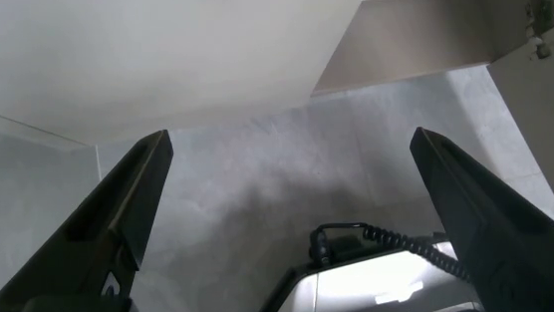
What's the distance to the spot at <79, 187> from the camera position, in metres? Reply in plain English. The depth of the spot at <79, 187> is 0.57 metres.
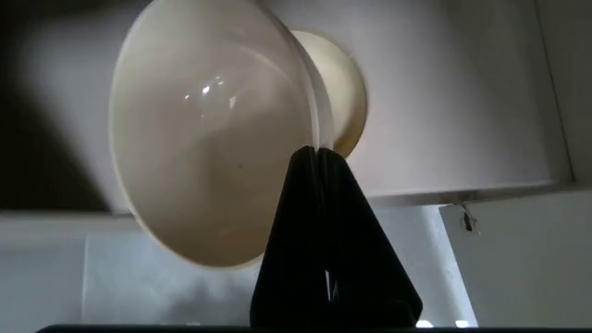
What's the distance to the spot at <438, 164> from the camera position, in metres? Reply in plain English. The depth of the spot at <438, 164> is 0.26 metres.
